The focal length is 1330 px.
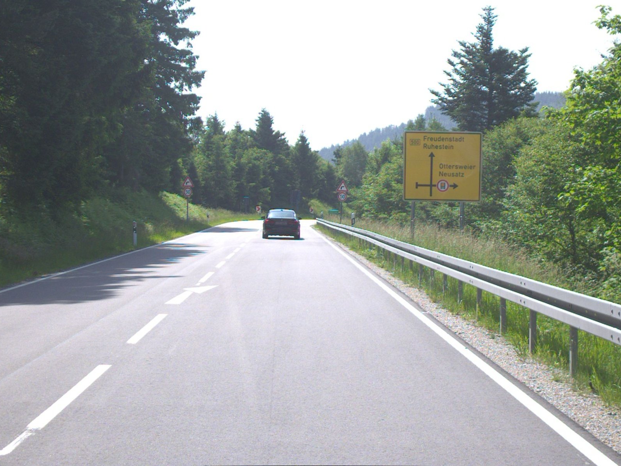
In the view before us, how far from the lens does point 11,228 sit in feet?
125

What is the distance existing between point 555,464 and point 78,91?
3944 cm

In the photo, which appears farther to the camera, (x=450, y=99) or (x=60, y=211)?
(x=450, y=99)

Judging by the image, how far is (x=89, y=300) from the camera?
2101 cm

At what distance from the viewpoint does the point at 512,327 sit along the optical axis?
16041 millimetres

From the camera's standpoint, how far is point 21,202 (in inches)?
1721

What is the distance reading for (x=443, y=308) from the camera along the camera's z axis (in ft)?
65.9

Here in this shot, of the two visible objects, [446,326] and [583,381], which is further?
[446,326]

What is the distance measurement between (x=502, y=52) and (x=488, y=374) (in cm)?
6267

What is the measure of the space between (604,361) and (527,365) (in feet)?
3.85

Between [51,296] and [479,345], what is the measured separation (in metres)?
10.1

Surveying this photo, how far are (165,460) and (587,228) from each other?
29.6 metres

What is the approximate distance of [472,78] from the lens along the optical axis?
242 ft

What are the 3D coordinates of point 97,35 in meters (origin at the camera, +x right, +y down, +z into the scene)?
(-7.17, -6.60, 44.63)

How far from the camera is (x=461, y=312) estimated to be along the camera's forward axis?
19266 millimetres

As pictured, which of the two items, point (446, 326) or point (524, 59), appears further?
point (524, 59)

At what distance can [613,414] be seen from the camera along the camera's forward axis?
32.9 feet

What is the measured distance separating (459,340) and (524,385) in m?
3.77

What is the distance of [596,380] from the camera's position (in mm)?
11644

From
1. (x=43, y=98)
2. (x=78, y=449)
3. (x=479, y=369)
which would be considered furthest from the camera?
(x=43, y=98)

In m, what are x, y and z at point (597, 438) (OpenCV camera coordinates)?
(1.89, 1.35, 8.80)

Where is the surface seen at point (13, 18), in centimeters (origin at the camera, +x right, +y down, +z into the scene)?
(-909, -653, 4064)

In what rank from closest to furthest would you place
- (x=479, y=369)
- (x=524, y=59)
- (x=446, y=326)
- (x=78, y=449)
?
(x=78, y=449) < (x=479, y=369) < (x=446, y=326) < (x=524, y=59)
